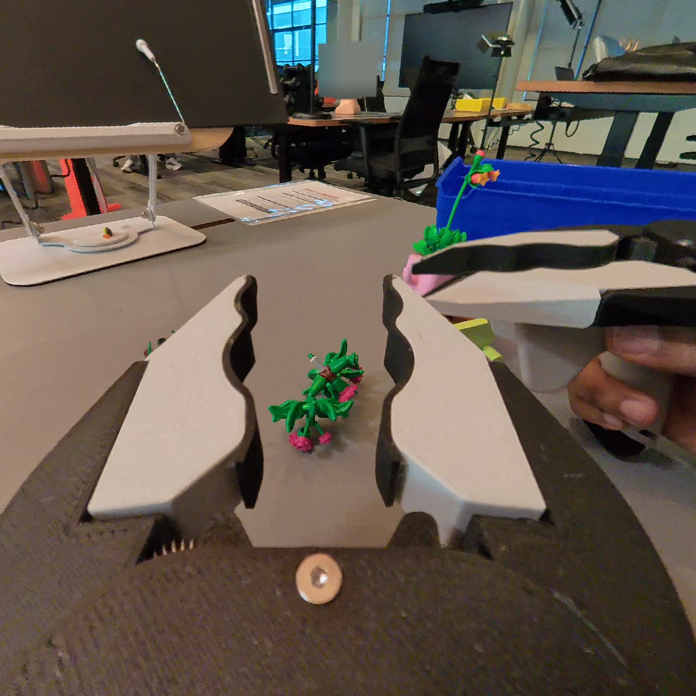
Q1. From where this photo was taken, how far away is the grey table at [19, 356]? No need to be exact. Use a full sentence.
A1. The picture puts the grey table at [19, 356] at a depth of 276 mm.

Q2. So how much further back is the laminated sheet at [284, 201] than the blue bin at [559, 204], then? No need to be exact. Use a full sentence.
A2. Measured from the camera, the laminated sheet at [284, 201] sits behind the blue bin at [559, 204] by 343 mm.

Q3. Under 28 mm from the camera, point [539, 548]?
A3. no

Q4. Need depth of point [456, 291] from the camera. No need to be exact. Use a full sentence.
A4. The range from the camera to point [456, 291] is 163 mm.

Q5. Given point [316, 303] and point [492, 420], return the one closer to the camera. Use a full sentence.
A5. Comparing how far point [316, 303] and point [492, 420] are from the camera, the nearer is point [492, 420].

